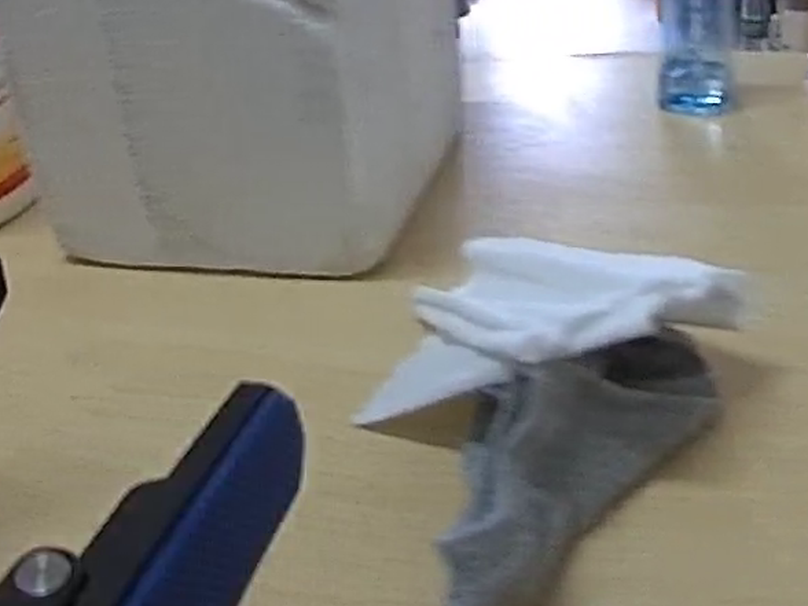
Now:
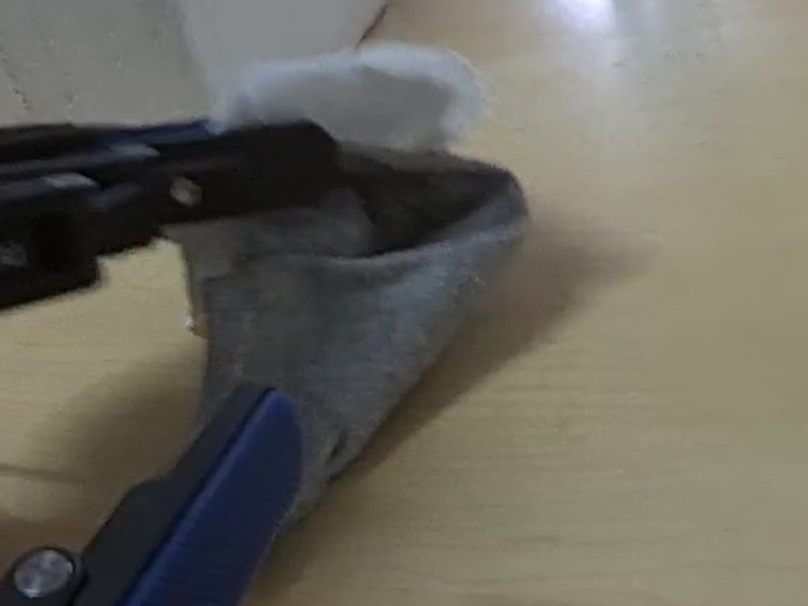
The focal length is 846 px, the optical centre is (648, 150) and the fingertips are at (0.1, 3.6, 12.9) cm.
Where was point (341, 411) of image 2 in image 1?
[580, 502]
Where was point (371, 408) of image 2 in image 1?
[598, 504]
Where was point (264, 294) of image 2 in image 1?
[538, 404]
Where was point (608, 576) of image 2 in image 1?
out of view
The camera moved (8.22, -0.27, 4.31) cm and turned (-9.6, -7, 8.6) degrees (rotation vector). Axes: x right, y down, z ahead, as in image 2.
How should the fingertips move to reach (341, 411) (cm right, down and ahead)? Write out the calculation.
Match in image 1: (580, 502)
Lens distortion: large, but it mostly cancels out here
Corrected for the turn = (580, 502) rotated by (9.6, 7, -8.6) degrees = (725, 344)
Disparity in x = 725 - 341 = 384 px
Pixels from centre = 725 - 648 = 77 px
Depth = (focal length * move right - pixels from centre * move ahead) / disparity = (846 * 8.22 - 77 * 4.31) / 384 = (6954.12 - 331.87) / 384 = 6622.25 / 384 = 17.2 cm
Right of the camera ~ -6.8 cm
Down from the camera ~ 5.8 cm
From the fingertips = (right, down, depth) - fingertips = (-6.8, 5.8, 17.2) - (0.1, 3.6, 12.9) = (-6.9, 2.2, 4.3) cm
If I closed now, would that point be between the fingertips? no
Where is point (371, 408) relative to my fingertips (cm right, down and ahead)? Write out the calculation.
Match in image 1: (598, 504)
Lens distortion: large, but it mostly cancels out here
Corrected for the turn = (598, 504) rotated by (9.6, 7, -8.6) degrees = (742, 344)
Disparity in x = 742 - 371 = 371 px
Pixels from centre = 742 - 648 = 94 px
Depth = (focal length * move right - pixels from centre * move ahead) / disparity = (846 * 8.22 - 94 * 4.31) / 371 = (6954.12 - 405.14) / 371 = 6548.98 / 371 = 17.7 cm
Right of the camera ~ -6.2 cm
Down from the camera ~ 5.8 cm
From the fingertips = (right, down, depth) - fingertips = (-6.2, 5.8, 17.7) - (0.1, 3.6, 12.9) = (-6.3, 2.2, 4.8) cm
If I closed now, would that point be between the fingertips? no
